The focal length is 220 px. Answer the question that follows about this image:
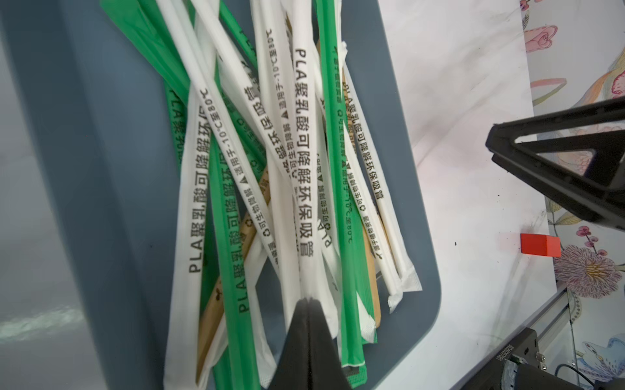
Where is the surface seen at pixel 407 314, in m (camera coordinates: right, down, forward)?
(0.074, 0.089, 0.167)

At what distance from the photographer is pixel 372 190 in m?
0.167

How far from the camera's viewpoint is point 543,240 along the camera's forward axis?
0.330 metres

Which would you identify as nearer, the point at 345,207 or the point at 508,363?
the point at 345,207

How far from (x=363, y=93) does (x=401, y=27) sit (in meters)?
0.123

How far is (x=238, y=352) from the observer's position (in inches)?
4.08

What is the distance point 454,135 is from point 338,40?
0.215 meters

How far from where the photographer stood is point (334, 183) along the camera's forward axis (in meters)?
0.125

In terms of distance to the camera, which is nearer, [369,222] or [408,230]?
[369,222]

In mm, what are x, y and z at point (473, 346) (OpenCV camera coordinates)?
(194, 173, 259)

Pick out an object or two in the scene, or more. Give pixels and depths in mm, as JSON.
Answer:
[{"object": "small red block", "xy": [539, 244], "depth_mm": 333}]

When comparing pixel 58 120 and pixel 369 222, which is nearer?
pixel 58 120

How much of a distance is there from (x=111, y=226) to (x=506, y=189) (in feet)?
1.506

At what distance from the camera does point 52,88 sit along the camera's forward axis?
0.083 metres

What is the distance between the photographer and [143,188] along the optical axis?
113mm

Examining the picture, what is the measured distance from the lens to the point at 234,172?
107 mm

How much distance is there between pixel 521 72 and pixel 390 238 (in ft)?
1.608

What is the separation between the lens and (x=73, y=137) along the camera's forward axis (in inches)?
3.48
